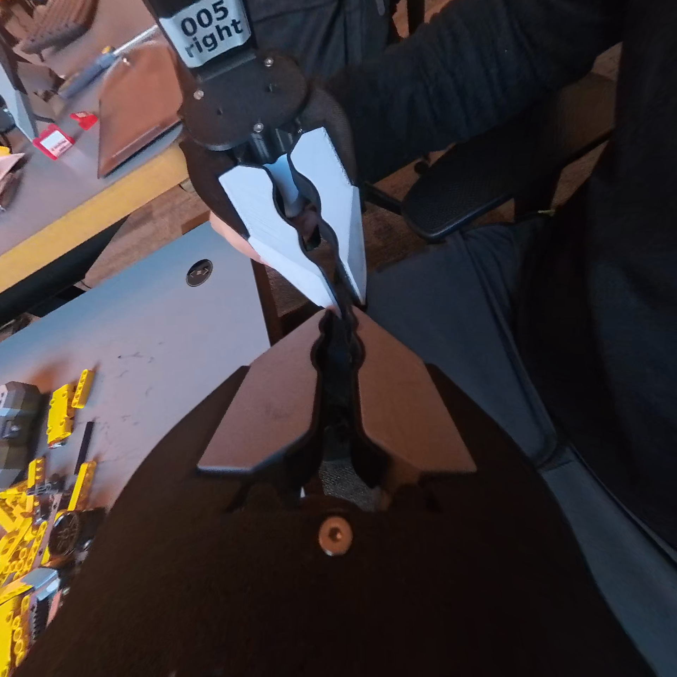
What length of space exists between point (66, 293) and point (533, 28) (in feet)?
2.173

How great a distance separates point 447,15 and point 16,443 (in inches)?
21.17

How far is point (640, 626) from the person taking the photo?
179mm

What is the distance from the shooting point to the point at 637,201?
14.3 cm

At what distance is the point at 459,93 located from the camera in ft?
0.786

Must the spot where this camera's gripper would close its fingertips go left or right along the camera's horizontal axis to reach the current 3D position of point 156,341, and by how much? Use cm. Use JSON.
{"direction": "left", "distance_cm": 18.7}

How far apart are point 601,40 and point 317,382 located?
31.0 cm

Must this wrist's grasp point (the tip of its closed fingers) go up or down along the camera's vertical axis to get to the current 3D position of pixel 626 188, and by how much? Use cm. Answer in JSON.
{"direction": "up", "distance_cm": 6.3}

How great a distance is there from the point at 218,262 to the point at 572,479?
372 mm

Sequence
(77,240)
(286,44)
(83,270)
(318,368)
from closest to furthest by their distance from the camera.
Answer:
(318,368), (77,240), (83,270), (286,44)

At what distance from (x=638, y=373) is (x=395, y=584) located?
0.181 metres

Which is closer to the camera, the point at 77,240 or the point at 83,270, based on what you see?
the point at 77,240

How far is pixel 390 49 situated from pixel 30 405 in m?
0.480

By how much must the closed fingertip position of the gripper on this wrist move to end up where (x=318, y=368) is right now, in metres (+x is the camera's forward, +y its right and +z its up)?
(-0.051, -0.007, -0.026)

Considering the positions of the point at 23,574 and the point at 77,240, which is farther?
the point at 77,240

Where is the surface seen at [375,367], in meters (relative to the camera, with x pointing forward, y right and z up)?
(0.094, 0.012, -0.010)

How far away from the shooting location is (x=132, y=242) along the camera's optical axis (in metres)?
1.676

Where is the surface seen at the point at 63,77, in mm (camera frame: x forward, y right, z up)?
(508, -492, 467)

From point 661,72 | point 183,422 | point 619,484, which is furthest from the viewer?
point 619,484

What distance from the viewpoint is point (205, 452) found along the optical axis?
0.068 m

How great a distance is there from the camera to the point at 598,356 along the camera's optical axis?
0.168 meters

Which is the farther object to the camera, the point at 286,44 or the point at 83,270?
the point at 286,44

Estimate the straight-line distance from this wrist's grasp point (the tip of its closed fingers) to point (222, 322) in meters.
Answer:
0.162

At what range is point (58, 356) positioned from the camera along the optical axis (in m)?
0.339

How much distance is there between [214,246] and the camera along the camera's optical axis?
1.056 feet

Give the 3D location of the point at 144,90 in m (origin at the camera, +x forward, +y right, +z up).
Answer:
(0.320, -0.218, 0.280)

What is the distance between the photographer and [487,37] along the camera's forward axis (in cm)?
21.6
